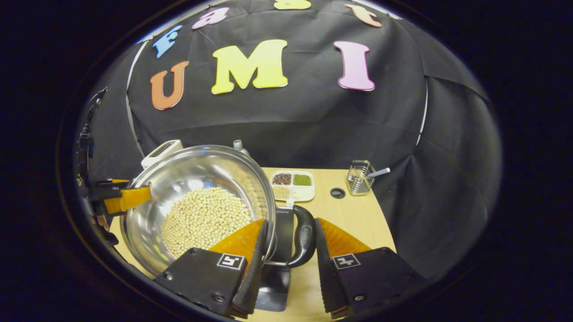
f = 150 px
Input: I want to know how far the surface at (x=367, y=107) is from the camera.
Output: 53.3 centimeters
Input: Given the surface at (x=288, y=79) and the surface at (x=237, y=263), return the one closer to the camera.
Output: the surface at (x=237, y=263)
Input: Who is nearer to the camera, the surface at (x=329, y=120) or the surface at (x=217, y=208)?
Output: the surface at (x=217, y=208)
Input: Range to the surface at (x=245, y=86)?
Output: 54.5 centimeters
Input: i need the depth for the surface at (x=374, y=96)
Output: 49.5 centimeters
